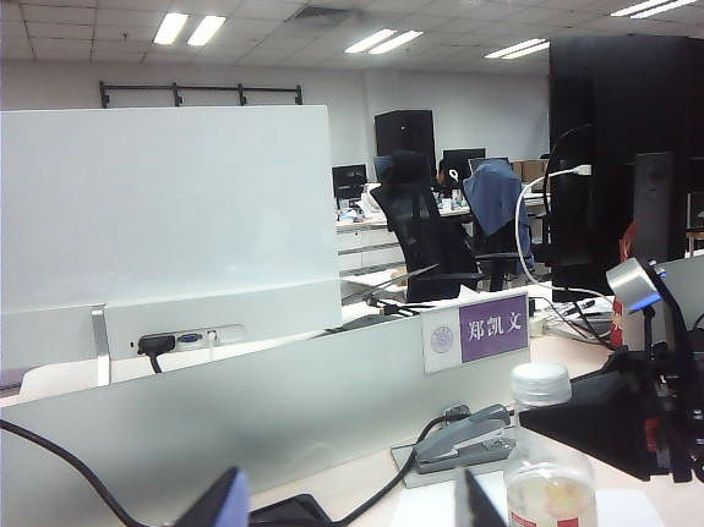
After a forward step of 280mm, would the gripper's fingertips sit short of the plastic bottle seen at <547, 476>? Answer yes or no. No.
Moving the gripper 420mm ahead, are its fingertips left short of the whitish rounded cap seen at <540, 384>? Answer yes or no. No.
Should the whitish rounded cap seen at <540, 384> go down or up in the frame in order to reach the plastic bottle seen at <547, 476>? Down.
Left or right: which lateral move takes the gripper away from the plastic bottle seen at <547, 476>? Left.
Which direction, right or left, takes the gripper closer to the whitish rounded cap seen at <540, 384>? Right.
